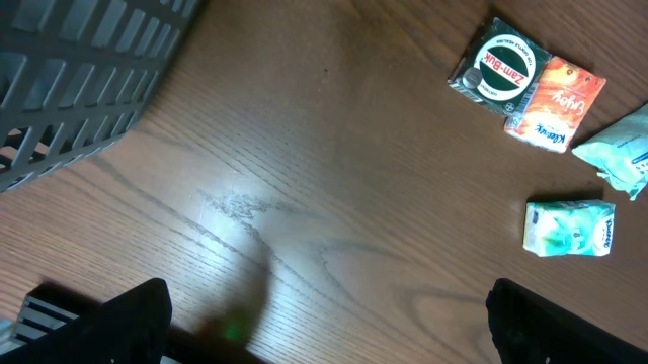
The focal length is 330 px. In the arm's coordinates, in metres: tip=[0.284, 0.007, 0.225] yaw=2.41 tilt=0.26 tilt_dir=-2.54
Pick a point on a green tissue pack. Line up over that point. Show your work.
Green tissue pack: pixel (568, 226)
Going straight down, the gripper lands at: (310, 168)
Offset right in the image ≈ 0.251 m
Offset up in the image ≈ -0.053 m
Image right, in the arm's axes = (cos(yaw), sin(yaw)) = (cos(2.41), sin(2.41)) = (-0.744, 0.668)
Image up, in the arm's axes = (-sin(yaw), cos(yaw)) = (-0.668, -0.744)
Move = offset right * image right + offset up * image up = 0.251 * (-0.744, 0.668) + (-0.053) * (-0.668, -0.744) = (-0.151, 0.207) m
Goal = tip + move = (0.284, 0.007) + (-0.151, 0.207) = (0.133, 0.214) m
Length of the move = sqrt((-0.151)^2 + 0.207^2) = 0.256 m
Lined up before the move (within 0.02 m)? 0.256 >= 0.02, so no
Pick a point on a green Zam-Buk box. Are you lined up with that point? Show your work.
Green Zam-Buk box: pixel (500, 67)
Going straight down, the gripper lands at: (310, 168)
Offset right in the image ≈ 0.166 m
Offset up in the image ≈ 0.095 m
Image right, in the arm's axes = (cos(yaw), sin(yaw)) = (cos(2.41), sin(2.41)) = (-0.744, 0.668)
Image up, in the arm's axes = (-sin(yaw), cos(yaw)) = (-0.668, -0.744)
Move = offset right * image right + offset up * image up = 0.166 * (-0.744, 0.668) + 0.095 * (-0.668, -0.744) = (-0.187, 0.040) m
Goal = tip + move = (0.284, 0.007) + (-0.187, 0.040) = (0.097, 0.047) m
Length of the move = sqrt((-0.187)^2 + 0.040^2) = 0.191 m
Lined up (within 0.02 m)? 0.191 >= 0.02, so no
